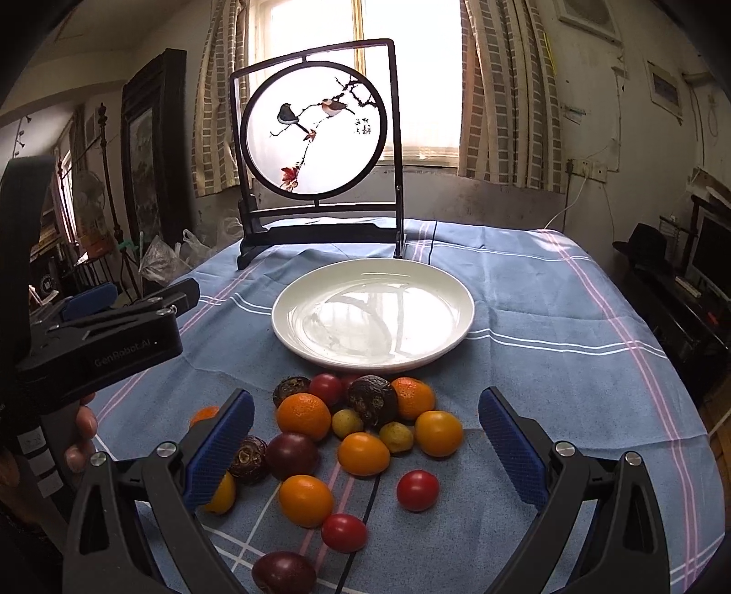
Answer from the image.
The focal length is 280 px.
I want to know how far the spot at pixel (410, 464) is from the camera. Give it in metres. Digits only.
0.197

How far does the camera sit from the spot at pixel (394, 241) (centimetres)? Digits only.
54.7

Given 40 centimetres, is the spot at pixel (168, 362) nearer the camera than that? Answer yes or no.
Yes.

